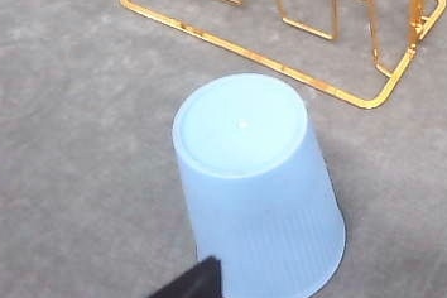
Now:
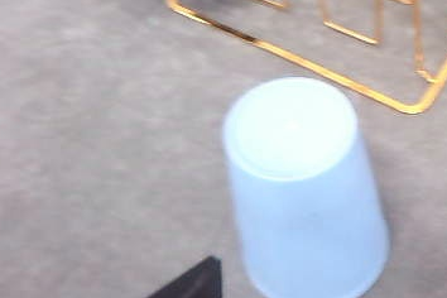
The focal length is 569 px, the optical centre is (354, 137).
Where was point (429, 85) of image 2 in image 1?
[386, 79]
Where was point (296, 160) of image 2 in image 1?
[244, 156]
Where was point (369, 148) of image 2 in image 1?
[323, 143]
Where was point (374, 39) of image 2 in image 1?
[331, 35]
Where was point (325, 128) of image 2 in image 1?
[274, 123]
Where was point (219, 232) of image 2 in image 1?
[172, 233]
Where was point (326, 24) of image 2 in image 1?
[283, 20]
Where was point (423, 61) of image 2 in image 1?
[380, 56]
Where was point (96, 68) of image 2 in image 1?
[44, 68]
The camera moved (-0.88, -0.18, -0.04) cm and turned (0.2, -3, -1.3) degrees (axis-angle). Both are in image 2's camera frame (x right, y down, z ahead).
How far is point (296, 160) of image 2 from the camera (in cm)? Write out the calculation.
Match in image 1: (244, 156)
Lens distortion: small
With the camera's turn undone = (244, 156) rotated by (-0.2, 3, 1.3) degrees = (274, 156)
Parallax in x = 274 − 296 = -22 px
Pixels from centre = 274 − 354 = -80 px
Depth = (focal length × move right − pixels from centre × move ahead) ÷ parallax = (569 × (-0.88) − (-80) × (-0.04)) ÷ (-22) = (-500.72 − 3.2) ÷ (-22) = -503.92 ÷ (-22) = 22.9 cm
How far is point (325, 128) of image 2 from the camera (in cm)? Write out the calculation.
Match in image 1: (274, 123)
Lens distortion: small
With the camera's turn undone = (274, 123) rotated by (-0.2, 3, 1.3) degrees = (305, 124)
Parallax in x = 305 − 325 = -20 px
Pixels from centre = 305 − 354 = -49 px
Depth = (focal length × move right − pixels from centre × move ahead) ÷ parallax = (569 × (-0.88) − (-49) × (-0.04)) ÷ (-20) = (-500.72 − 1.96) ÷ (-20) = -502.68 ÷ (-20) = 25.1 cm
